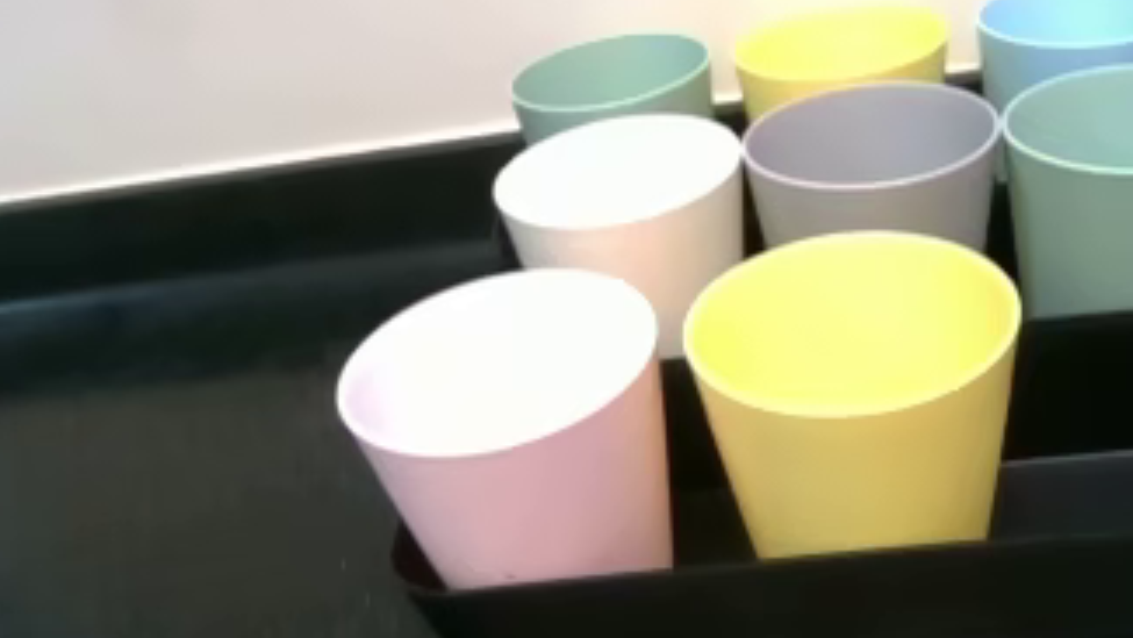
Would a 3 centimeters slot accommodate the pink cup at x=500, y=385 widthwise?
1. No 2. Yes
1

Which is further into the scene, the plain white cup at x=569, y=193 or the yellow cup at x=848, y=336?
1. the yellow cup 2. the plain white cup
2

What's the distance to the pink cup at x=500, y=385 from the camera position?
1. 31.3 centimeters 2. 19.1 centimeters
1

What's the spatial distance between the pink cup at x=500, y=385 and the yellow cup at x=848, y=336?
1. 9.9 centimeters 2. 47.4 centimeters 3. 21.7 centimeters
1

